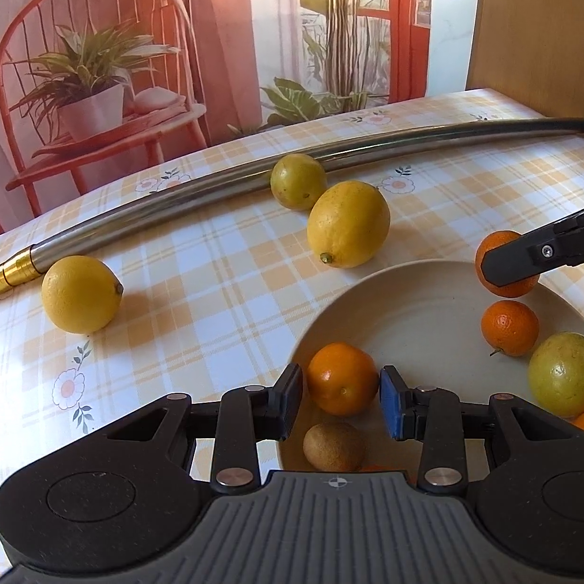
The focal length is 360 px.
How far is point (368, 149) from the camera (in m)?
0.330
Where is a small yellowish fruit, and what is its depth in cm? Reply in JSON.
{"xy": [298, 181], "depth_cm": 27.0}
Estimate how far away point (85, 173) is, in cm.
56.6
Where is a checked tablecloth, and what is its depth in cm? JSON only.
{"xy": [464, 196], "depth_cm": 31.3}
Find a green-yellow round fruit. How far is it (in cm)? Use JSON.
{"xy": [565, 374], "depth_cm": 15.1}
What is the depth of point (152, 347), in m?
0.208
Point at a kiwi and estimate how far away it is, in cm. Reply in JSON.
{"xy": [333, 446], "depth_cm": 14.6}
